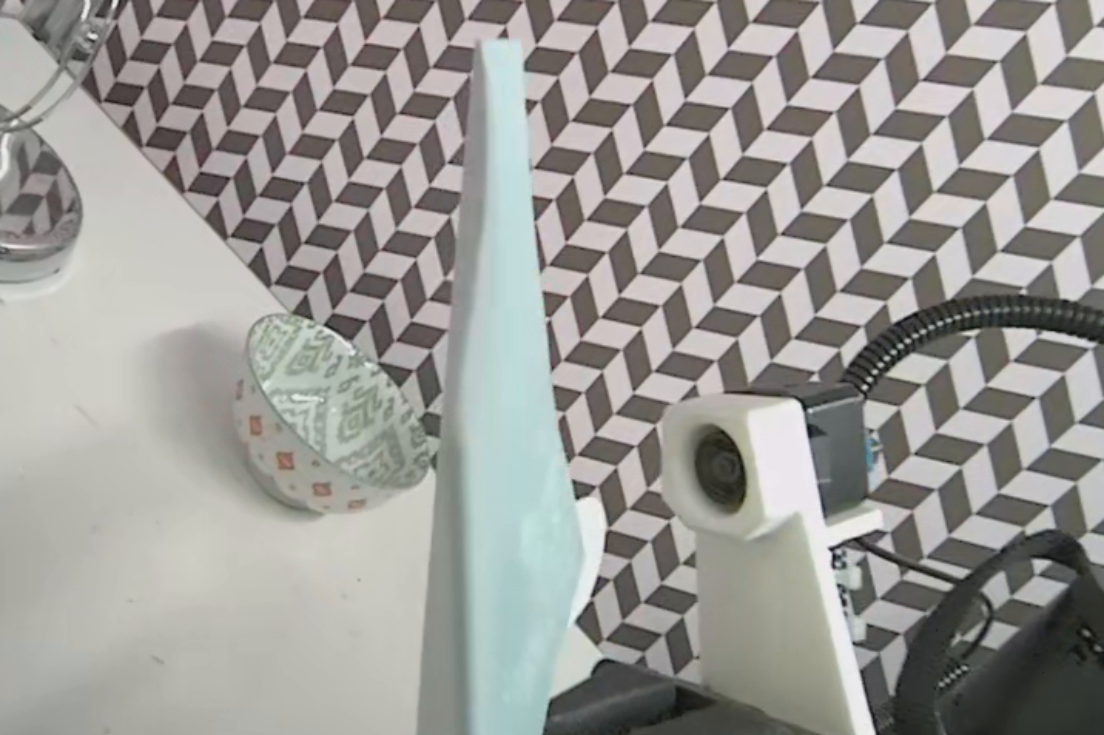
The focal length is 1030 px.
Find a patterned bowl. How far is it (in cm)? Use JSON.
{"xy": [299, 443], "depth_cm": 51.3}
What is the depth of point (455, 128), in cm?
73.0
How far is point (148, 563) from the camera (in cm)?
45.6
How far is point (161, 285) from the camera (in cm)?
62.8
